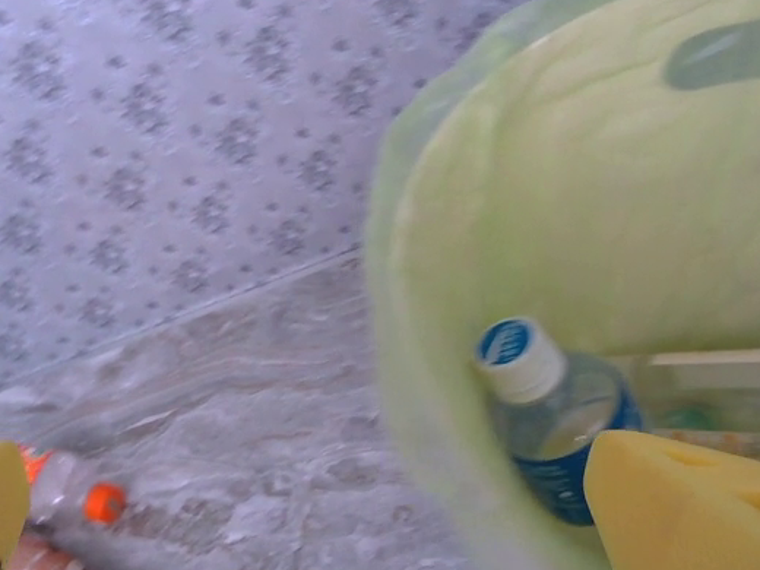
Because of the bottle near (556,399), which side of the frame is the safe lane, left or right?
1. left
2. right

1. left

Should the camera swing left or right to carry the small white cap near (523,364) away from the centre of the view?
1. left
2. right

1. left

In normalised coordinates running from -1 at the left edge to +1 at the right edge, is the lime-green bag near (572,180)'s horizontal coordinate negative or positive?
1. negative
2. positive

2. positive

